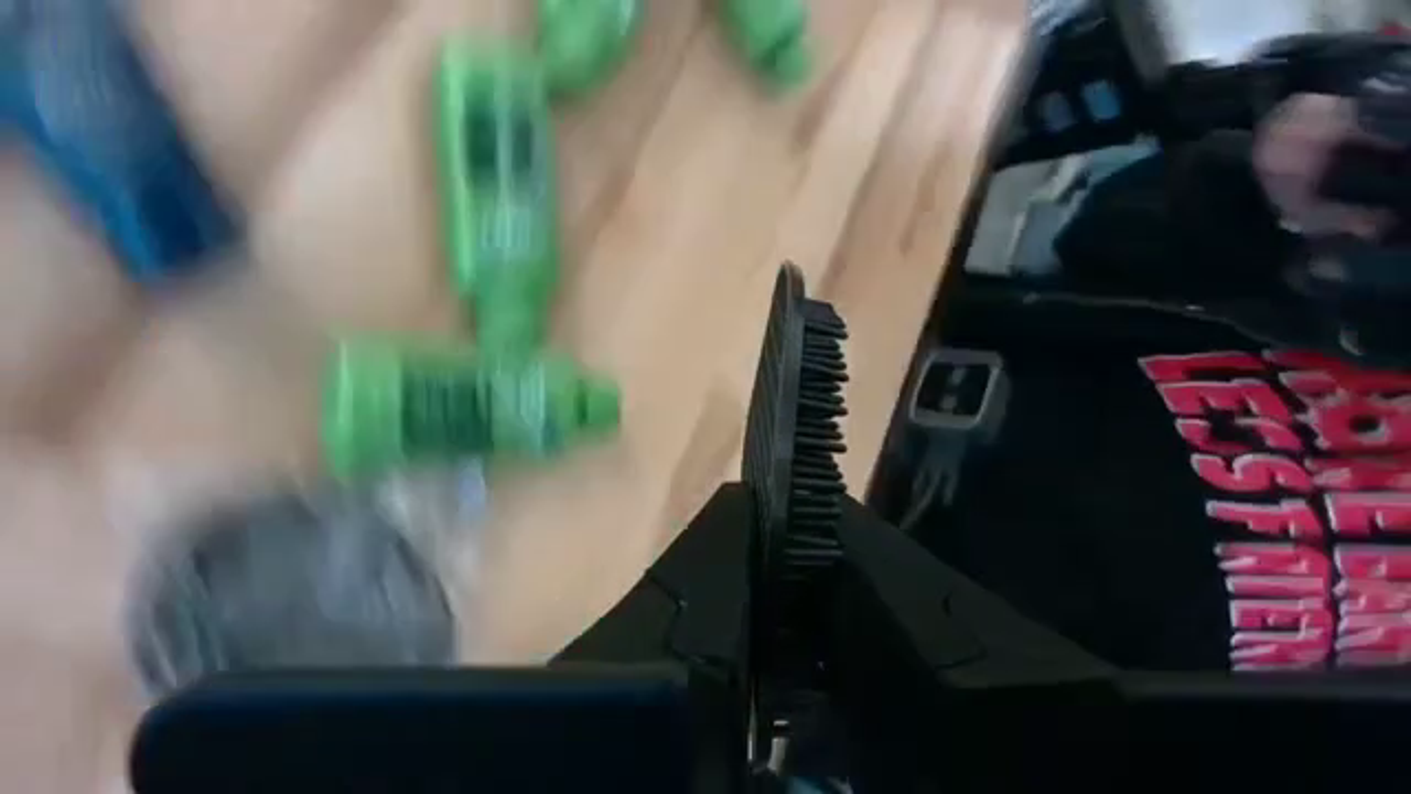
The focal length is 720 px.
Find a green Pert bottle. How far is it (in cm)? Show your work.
Position in the image: (428, 400)
Edge pixels: (325, 408), (618, 408)
Size in pixels = 618 - 325 = 293 px
True size ≈ 9.7 cm
Distance = focal length * true size / size in pixels = 720 * 9.7 / 293 = 23.8 cm
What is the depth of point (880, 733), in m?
0.069
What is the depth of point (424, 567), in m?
0.237
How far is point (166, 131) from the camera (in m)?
0.177
